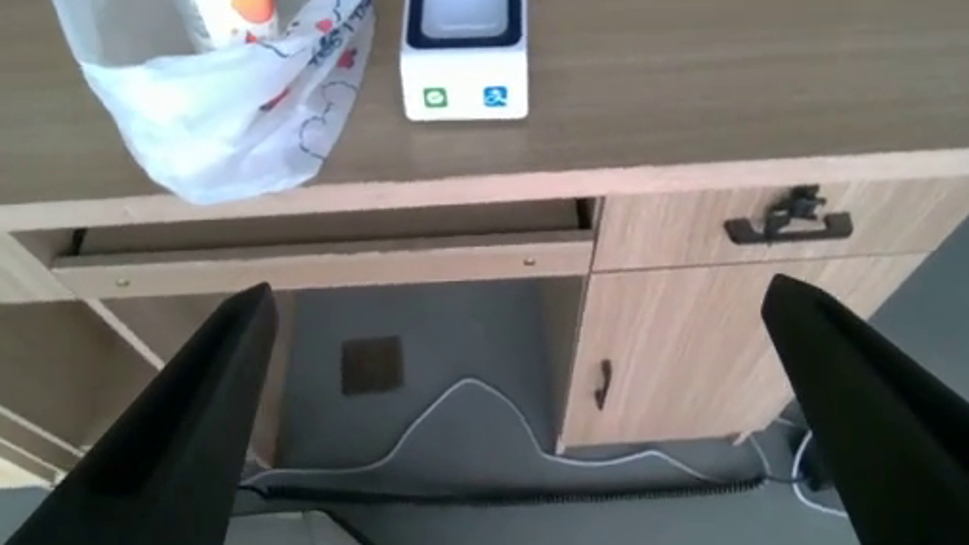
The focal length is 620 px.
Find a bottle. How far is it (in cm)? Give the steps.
Position in the image: (251, 21)
Opposite edges: (186, 21), (278, 21)
Size in pixels = 278 - 186 = 92 px
Real size ≈ 6.5 cm
Depth = focal length · real size / size in pixels = 620 · 6.5 / 92 = 43.8 cm
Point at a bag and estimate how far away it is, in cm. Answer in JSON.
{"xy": [230, 115], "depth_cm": 43.0}
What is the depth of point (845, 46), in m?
0.518
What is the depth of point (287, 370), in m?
1.193
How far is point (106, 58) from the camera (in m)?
0.431
